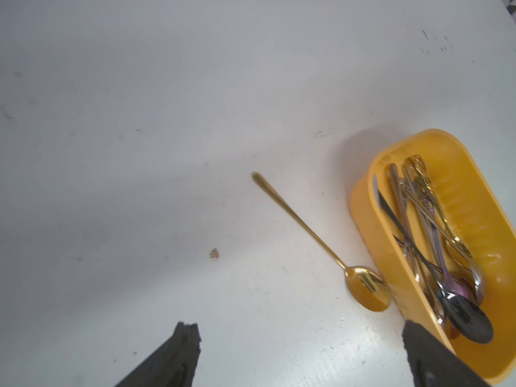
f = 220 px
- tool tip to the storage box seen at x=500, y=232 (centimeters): 32.8
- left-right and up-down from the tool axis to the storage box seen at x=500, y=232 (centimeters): right: 27.0 / down: 6.7
